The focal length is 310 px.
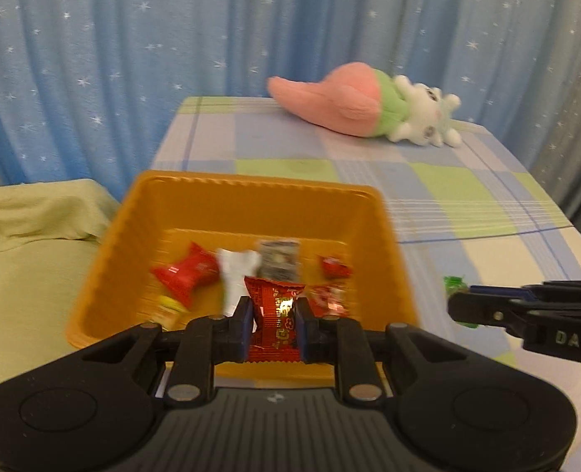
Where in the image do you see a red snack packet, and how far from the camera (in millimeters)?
[275, 319], 147 millimeters

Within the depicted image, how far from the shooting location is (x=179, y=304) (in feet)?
0.90

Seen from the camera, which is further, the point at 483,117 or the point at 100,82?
the point at 483,117

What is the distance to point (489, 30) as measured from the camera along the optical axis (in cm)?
55.6

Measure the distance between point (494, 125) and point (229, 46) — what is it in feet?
2.93

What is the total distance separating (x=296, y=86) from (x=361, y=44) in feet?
0.72

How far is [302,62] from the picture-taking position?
2.280 feet

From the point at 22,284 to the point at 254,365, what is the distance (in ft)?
2.62

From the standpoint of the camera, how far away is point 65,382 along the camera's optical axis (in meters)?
0.05

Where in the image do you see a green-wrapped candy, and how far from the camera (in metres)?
(454,284), 0.191 metres

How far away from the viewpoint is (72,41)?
466mm

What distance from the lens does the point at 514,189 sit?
20.30 inches

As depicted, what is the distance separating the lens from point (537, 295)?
0.16 m

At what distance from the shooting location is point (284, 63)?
0.67 metres

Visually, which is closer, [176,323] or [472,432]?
[472,432]

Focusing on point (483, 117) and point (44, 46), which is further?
point (483, 117)

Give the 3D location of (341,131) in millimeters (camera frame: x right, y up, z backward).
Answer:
(94, 189, -535)

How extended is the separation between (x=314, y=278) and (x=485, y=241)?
281mm

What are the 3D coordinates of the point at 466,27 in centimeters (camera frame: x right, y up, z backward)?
(46.8, 53.7, -57.3)
